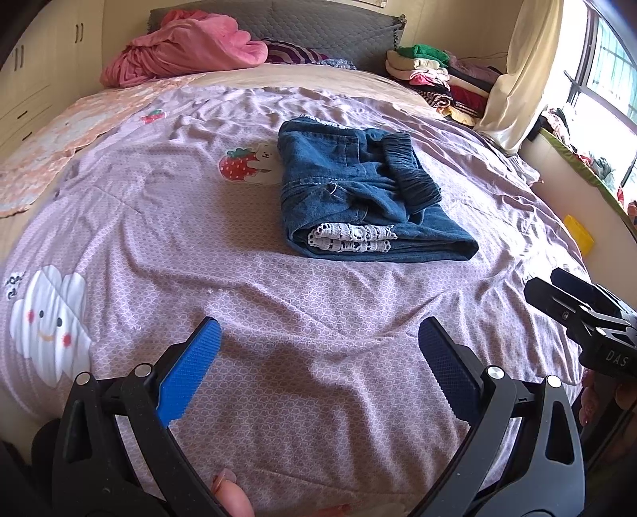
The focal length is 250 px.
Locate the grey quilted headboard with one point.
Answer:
[327,24]

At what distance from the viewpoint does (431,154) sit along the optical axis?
38.4 cm

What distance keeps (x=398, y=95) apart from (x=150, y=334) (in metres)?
1.158

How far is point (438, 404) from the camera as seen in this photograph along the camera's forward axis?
125 mm

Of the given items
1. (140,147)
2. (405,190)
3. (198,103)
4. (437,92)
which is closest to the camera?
(405,190)

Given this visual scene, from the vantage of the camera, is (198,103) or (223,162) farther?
(198,103)

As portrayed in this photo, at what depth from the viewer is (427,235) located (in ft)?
0.608

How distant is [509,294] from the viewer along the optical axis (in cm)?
19.2

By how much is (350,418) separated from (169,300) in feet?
0.445

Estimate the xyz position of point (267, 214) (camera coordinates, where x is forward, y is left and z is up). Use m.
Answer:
(0.209, 0.043, 0.035)

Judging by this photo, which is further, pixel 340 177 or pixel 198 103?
pixel 198 103

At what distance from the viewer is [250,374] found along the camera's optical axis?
0.408 ft

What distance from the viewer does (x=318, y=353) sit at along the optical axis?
13.5 cm

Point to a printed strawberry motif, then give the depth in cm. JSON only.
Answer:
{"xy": [238, 167], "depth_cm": 24.9}

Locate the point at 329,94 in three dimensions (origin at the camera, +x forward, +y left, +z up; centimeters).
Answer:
(58.2, -3.2, 44.8)

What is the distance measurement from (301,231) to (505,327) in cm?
20.0

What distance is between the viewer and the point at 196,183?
0.744 ft

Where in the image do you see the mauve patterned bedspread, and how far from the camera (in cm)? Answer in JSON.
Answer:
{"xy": [278, 318], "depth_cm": 14.6}

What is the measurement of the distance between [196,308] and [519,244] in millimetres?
372

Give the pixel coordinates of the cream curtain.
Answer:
(522, 71)

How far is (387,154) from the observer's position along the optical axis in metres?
0.223
